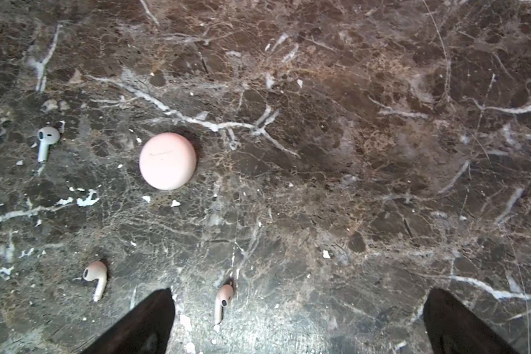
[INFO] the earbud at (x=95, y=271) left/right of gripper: left
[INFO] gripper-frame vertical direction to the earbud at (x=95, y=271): down
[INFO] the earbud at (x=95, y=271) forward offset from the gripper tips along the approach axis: 101 millimetres
